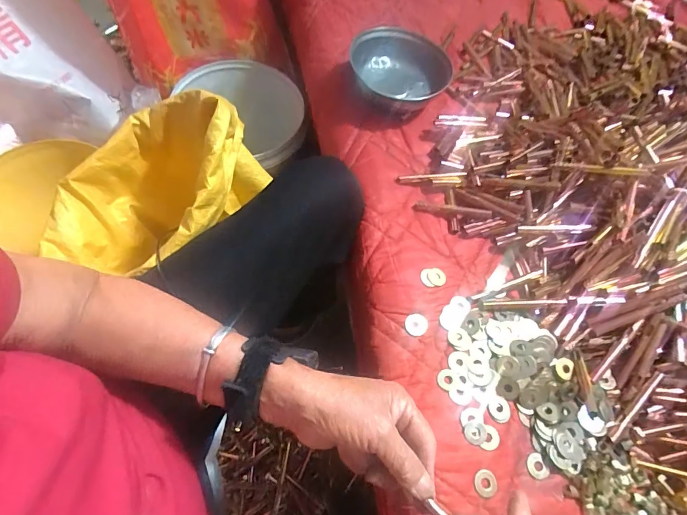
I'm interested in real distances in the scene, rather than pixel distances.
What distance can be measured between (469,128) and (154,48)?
2.216 feet

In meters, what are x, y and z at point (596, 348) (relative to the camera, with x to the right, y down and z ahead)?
(0.276, 0.099, 0.426)

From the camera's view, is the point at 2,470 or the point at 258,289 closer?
the point at 2,470

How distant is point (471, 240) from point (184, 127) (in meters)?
0.451

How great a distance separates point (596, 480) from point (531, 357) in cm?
12.0

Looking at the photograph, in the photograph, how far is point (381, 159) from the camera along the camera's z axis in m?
0.510

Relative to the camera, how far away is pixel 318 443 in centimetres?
29.9

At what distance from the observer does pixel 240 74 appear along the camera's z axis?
877mm

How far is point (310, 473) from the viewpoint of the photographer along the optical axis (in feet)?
2.182

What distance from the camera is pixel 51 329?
273mm

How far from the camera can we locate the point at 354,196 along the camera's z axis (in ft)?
1.456

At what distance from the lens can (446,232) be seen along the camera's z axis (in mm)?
478

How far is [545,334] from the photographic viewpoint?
42.5cm

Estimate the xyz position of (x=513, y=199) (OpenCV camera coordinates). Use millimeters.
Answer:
(205, -70, 472)

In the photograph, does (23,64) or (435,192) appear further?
(23,64)

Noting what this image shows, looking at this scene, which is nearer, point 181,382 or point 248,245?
point 181,382

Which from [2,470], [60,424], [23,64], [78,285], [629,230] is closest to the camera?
[2,470]

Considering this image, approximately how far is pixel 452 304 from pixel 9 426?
37.8 cm

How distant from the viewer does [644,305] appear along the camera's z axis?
40.5 cm

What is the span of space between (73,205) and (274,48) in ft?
1.769

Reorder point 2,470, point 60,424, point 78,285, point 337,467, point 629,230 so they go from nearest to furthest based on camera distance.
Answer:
1. point 2,470
2. point 60,424
3. point 78,285
4. point 629,230
5. point 337,467

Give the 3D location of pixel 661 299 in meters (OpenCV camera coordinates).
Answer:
(0.325, 0.043, 0.398)
